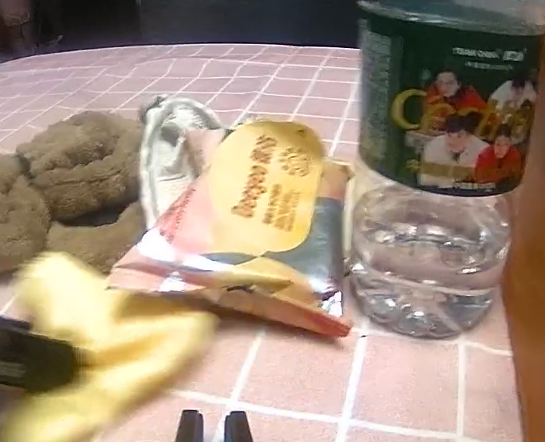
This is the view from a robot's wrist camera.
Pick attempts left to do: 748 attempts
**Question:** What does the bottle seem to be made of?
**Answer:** The bottle seems to be made of clear plastic.

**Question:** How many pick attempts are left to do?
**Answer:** There are 748 attempts left to do.

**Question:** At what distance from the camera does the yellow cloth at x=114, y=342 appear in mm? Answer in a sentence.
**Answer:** From the lens, the yellow cloth at x=114, y=342 is about 176 mm away.

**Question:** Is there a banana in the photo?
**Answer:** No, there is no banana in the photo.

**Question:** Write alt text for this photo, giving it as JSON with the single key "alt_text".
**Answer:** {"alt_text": "A snack packet, a clear bottle with a dark green label, a yellow cloth and a fuzzy brown item on a pink surface with white grid lines."}

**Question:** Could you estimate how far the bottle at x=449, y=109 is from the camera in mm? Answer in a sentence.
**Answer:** Relative to the camera, the bottle at x=449, y=109 sits at a depth of 159 mm.

